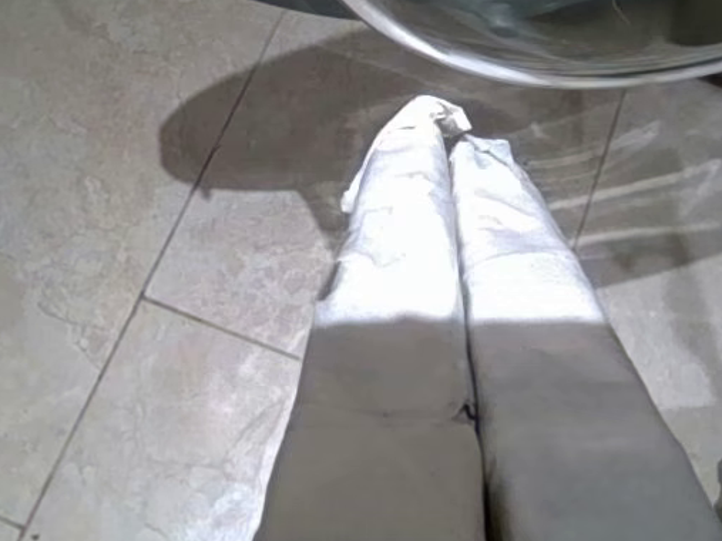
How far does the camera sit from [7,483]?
0.756 metres

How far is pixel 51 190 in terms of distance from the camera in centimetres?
83.7

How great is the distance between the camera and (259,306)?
0.805m

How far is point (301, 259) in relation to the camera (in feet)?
2.686

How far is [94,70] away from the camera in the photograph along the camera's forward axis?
877mm

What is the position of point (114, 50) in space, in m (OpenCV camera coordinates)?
(-0.239, -0.213, 0.884)

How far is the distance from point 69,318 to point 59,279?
3.7 cm

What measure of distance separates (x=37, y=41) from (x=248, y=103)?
8.62 inches

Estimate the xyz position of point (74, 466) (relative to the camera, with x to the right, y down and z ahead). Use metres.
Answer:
(-0.231, 0.157, 0.760)

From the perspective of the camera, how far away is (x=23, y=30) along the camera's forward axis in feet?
2.924

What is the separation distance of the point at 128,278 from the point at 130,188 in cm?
8.6

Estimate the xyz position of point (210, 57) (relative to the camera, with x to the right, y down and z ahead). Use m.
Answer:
(-0.146, -0.206, 0.882)

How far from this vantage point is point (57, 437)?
2.519 feet

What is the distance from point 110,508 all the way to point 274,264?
24.0cm

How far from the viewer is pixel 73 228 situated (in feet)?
2.707

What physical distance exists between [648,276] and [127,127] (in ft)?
1.615

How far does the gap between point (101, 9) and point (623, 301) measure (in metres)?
0.568

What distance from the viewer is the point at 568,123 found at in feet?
2.828
